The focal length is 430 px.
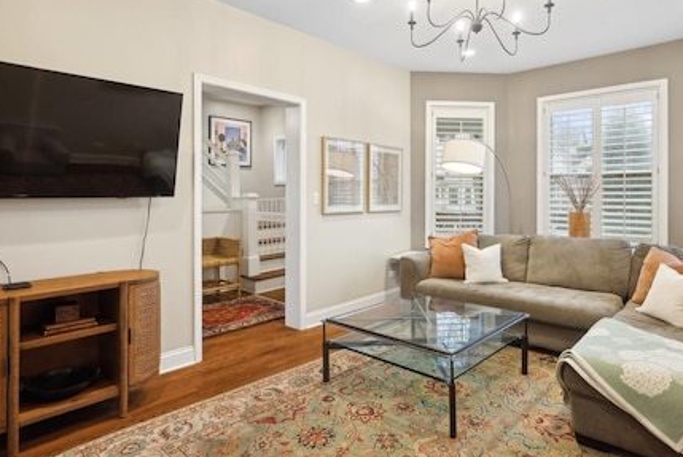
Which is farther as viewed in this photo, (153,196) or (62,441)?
(153,196)

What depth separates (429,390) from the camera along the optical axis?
2.72m

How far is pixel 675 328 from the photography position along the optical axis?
8.24 ft

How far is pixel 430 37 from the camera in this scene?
149 inches

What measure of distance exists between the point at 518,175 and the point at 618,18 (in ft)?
6.38

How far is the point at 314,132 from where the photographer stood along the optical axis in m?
4.03

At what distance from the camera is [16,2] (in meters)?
2.45

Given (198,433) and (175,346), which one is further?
(175,346)

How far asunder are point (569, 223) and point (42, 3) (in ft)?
14.1

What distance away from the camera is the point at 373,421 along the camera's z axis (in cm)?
241

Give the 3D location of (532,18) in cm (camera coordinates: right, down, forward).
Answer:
(157, -173, 328)

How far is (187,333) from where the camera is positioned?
131 inches

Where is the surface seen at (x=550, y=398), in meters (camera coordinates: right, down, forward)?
(1.25, 1.00, 2.55)

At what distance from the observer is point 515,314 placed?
292 centimetres

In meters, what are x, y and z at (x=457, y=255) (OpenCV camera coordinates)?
(1.10, 0.24, 3.99)

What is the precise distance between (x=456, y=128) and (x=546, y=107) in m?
1.02

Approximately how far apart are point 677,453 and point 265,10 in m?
3.72

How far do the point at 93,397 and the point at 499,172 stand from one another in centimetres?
423

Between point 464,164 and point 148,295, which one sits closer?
point 148,295

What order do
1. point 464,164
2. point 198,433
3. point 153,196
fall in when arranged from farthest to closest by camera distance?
point 464,164
point 153,196
point 198,433

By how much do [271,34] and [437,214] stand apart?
105 inches

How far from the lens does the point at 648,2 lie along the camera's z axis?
2.91 meters

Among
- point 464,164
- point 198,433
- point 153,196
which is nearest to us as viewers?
point 198,433
